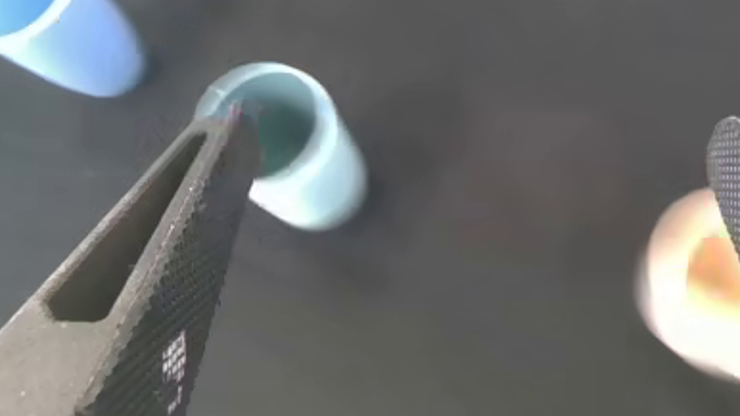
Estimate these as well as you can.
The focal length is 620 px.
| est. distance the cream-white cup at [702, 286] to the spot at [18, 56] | 41.4 cm. |
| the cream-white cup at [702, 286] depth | 28.9 cm. |
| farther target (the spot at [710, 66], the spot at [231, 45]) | The spot at [231, 45]. |
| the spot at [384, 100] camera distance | 42.9 cm. |
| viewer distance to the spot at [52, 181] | 46.9 cm. |
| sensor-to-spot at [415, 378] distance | 37.1 cm. |
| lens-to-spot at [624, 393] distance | 34.6 cm. |
